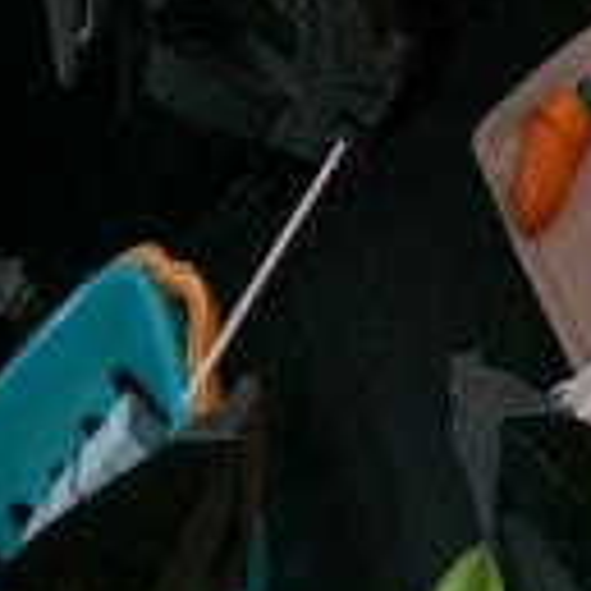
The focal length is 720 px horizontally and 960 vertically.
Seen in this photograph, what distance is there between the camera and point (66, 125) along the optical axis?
73.5 centimetres

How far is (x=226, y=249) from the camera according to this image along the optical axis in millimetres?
629

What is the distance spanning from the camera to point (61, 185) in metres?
0.762

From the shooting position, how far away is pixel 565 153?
0.439m

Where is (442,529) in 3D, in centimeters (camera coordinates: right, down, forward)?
(8.0, 9.6, 39.1)

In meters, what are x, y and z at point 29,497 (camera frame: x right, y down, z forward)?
(-0.172, 0.098, 0.473)

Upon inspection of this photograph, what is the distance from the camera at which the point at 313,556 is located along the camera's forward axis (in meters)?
0.431

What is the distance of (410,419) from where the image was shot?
438mm

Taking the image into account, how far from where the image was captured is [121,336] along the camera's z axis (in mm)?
449

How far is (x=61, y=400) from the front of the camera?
45.7cm

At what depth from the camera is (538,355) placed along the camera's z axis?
0.408 m

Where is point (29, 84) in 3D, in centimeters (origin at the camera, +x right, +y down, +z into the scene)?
(-25.9, -15.5, 70.8)
